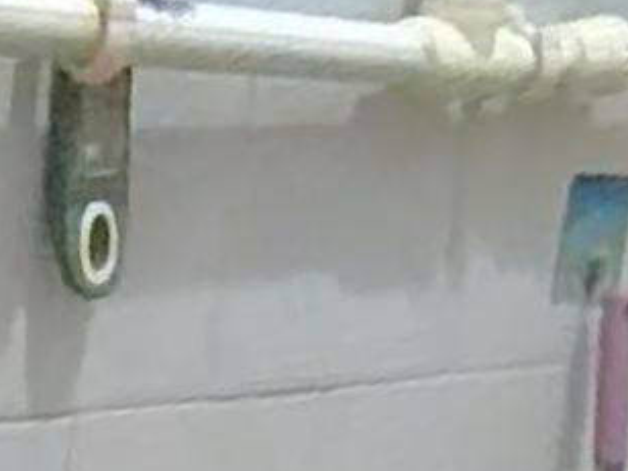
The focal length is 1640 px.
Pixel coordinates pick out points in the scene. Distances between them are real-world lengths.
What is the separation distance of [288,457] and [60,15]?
0.299m

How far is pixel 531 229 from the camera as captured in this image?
0.865 m

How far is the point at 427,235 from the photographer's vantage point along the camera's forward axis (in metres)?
0.805

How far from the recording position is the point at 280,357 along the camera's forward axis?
2.461 feet

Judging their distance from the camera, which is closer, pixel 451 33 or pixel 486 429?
pixel 451 33

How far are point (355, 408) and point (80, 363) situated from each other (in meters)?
0.187

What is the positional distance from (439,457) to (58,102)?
33.4 centimetres

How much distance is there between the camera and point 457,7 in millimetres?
721

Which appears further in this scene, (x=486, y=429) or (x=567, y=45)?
(x=486, y=429)

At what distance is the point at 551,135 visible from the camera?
85.3 centimetres

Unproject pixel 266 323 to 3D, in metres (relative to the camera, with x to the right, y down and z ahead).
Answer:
(-0.022, 0.039, 0.738)

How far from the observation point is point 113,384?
0.674 meters

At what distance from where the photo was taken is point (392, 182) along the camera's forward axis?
77.4 centimetres

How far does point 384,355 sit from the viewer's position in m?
0.807

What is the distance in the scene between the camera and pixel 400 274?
79.8cm

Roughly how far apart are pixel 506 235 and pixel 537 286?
0.146 feet

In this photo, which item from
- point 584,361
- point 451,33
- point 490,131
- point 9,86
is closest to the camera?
point 9,86

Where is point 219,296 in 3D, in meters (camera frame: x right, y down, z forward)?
(-0.041, 0.026, 0.712)

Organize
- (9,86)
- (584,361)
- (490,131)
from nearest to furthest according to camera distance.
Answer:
(9,86) → (490,131) → (584,361)

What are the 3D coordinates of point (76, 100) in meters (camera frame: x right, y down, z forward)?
(-0.089, -0.051, 0.611)

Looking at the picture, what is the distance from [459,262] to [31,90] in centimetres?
29.1

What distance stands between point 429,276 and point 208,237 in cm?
15.6
